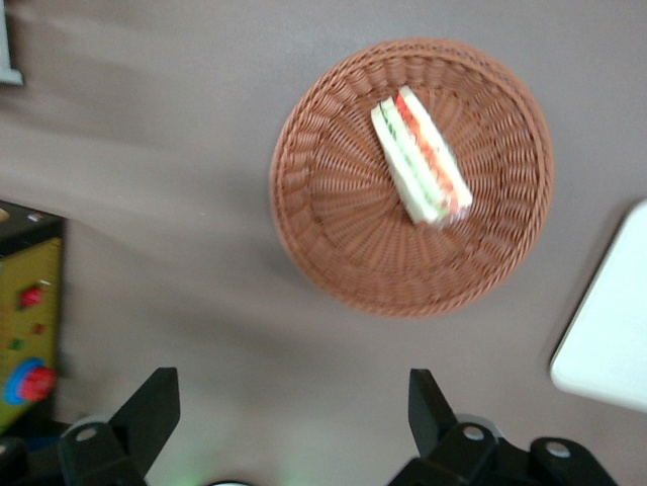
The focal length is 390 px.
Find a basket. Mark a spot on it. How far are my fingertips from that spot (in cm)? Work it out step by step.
Where the fingertips would meet: at (297, 374), depth ≈ 16.3 cm
Basket: at (334, 253), depth ≈ 47.4 cm
Ahead = object depth - fingertip depth = 47.4 - 16.3 = 31.1 cm
Right of the fingertips ≈ 2.2 cm
Down from the fingertips ≈ -4.6 cm
Distance = √(ahead² + right² + down²) = √(31.1² + 2.2² + (-4.6)²) = 31.5 cm
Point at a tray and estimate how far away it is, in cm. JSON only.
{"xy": [607, 334], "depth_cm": 50.7}
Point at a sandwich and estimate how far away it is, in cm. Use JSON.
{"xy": [421, 156], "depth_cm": 36.3}
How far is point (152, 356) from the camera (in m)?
0.550
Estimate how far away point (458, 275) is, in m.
0.460
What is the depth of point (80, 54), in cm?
43.5
